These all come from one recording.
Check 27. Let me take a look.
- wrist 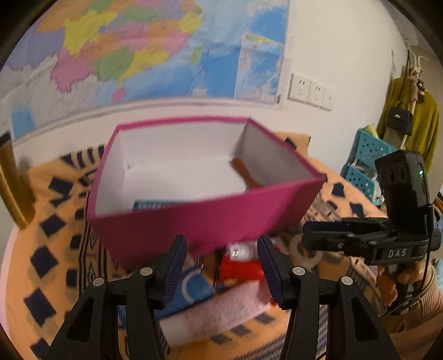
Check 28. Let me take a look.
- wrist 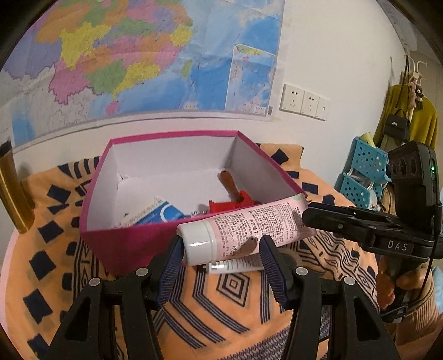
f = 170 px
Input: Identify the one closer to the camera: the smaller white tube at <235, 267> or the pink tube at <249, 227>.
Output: pink tube
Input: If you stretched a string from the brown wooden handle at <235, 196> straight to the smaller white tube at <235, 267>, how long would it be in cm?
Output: 16.4
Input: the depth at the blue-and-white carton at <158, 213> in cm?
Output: 23.6
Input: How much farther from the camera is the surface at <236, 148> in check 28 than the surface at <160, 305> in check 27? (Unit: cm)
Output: 34.0
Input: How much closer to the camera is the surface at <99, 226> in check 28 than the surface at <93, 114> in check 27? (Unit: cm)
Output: 7.9
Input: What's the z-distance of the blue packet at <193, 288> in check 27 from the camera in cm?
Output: 15.8
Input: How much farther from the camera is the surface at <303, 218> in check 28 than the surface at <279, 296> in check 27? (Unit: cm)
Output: 8.1
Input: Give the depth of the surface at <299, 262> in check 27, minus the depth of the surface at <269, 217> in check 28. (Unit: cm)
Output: 7.2
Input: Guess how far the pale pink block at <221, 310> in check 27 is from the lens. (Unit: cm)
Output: 14.2
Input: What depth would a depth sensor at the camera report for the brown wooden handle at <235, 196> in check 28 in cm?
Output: 35.5
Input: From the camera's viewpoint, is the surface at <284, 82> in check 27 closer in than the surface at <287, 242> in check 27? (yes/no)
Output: No.
